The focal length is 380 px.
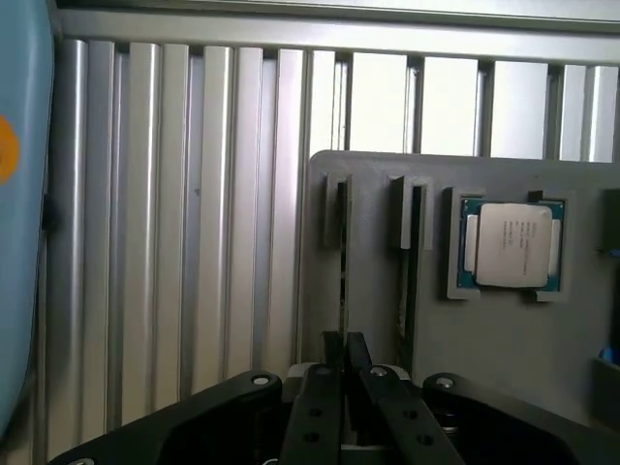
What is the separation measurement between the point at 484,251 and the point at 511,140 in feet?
0.23

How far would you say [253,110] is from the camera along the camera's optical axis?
0.21 meters

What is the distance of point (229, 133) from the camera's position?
0.21 m

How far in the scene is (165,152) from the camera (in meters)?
0.21

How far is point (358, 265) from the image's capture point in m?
0.20

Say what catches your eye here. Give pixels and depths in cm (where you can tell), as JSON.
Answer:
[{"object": "ram", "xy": [341, 257]}, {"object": "holder", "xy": [368, 291], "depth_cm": 20.3}, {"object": "processor chip", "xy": [511, 245], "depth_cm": 19.0}]

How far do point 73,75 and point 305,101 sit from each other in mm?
127

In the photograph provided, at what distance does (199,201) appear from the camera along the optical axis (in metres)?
0.21

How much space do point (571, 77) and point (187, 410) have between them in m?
0.25

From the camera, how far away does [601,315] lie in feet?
0.68

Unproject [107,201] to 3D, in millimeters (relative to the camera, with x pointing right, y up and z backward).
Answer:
(-111, 19, -208)

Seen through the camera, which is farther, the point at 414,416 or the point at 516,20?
the point at 516,20

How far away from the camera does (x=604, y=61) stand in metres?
0.21

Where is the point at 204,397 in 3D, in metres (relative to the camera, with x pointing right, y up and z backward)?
(-0.026, -0.040, -0.094)

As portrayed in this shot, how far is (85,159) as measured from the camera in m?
0.21

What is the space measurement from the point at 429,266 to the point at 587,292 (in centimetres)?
8.9

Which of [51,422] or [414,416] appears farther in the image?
[51,422]
